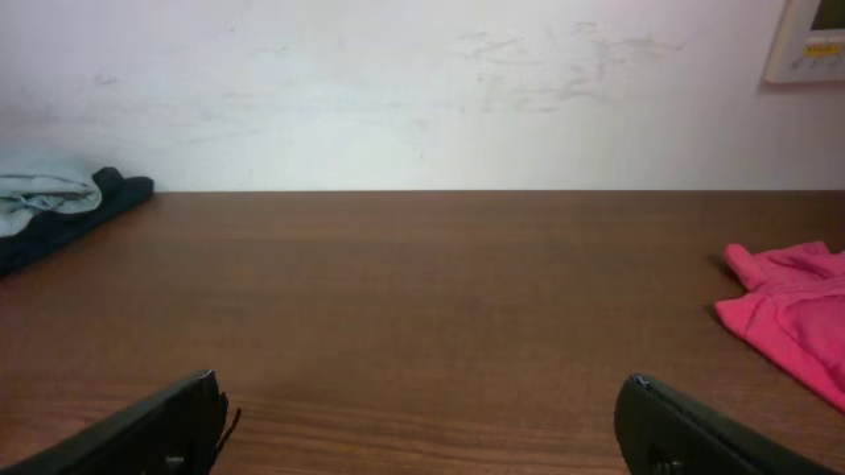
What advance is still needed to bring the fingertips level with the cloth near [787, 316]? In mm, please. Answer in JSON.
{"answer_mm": 213}

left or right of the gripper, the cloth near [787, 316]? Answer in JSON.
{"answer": "right"}

